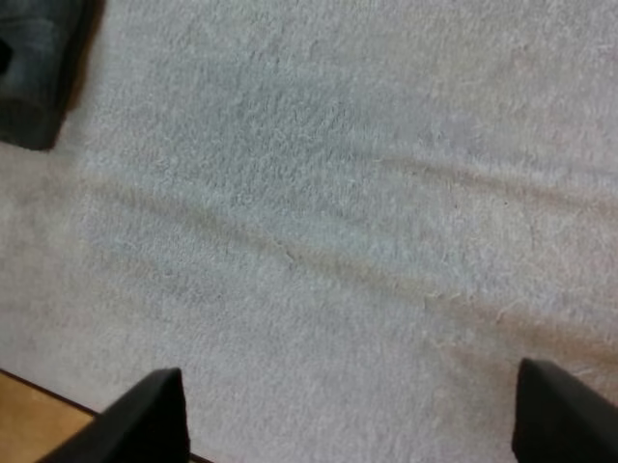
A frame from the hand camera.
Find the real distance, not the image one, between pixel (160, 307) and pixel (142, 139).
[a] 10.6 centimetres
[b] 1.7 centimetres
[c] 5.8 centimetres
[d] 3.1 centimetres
[a]
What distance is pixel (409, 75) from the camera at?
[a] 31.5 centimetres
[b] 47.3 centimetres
[a]
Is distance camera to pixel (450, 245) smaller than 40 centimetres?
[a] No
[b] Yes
[b]
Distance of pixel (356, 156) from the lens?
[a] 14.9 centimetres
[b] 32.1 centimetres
[b]
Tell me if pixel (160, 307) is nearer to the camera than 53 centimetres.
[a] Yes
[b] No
[a]
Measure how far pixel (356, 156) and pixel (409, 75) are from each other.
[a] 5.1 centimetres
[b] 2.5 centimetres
[a]
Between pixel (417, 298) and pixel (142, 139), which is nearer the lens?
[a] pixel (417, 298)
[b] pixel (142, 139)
[a]
